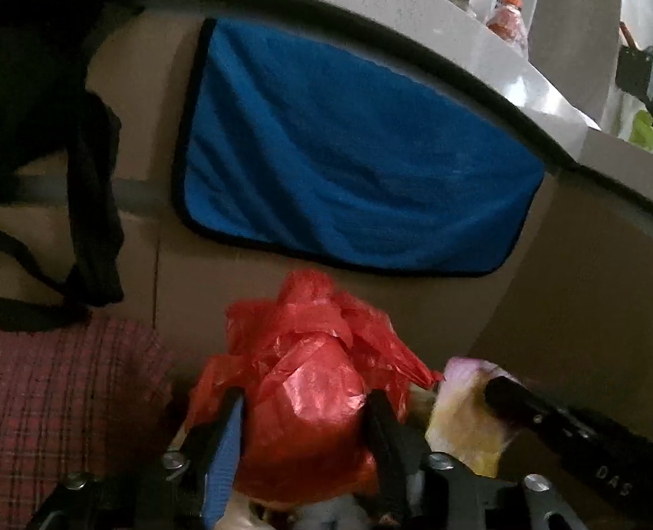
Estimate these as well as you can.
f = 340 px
Along the viewing direction, how far away is the red plastic bag at [304, 403], in cm? Digits only.
9.7
Check: the spot at [381, 399] nearer than 20 cm to camera? Return a boolean.
true
How far off is the spot at [499, 96] from whoever took this picture, in cm? Digits only.
24.4
